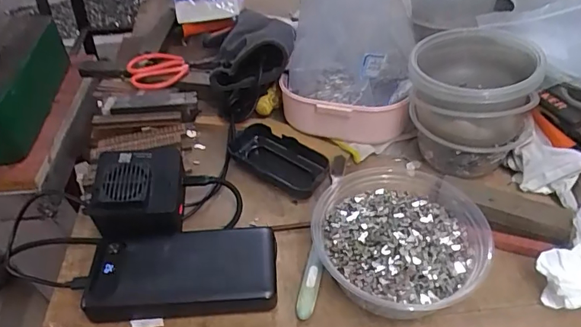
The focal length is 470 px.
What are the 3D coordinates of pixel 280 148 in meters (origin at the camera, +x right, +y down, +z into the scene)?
(-0.011, -0.016, 0.518)

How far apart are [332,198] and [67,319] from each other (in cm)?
24.6

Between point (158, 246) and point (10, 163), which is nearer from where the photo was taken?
point (158, 246)

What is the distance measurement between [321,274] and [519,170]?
0.791 feet

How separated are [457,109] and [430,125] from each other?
1.66 inches

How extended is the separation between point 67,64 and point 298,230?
540 mm

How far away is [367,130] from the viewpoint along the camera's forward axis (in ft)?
1.693

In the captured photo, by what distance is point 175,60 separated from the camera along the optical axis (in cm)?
63.8

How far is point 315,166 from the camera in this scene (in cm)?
49.1

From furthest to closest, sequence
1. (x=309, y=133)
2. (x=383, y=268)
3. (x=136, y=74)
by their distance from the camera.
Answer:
(x=136, y=74) > (x=309, y=133) > (x=383, y=268)

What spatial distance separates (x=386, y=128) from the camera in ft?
1.703

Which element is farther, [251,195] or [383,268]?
[251,195]

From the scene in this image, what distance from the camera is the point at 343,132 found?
0.524 meters

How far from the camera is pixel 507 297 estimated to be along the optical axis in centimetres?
39.2

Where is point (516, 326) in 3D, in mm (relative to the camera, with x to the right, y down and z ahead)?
(177, 128, 376)

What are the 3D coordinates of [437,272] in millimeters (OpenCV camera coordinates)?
(110, 82, 356)

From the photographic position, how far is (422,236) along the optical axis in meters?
0.372

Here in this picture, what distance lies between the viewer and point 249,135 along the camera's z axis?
53.0cm

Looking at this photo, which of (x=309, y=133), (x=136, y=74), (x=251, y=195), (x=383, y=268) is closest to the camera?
(x=383, y=268)

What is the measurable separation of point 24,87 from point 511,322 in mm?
692

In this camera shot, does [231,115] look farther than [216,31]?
No

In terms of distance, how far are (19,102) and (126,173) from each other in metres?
0.361

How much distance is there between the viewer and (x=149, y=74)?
609mm
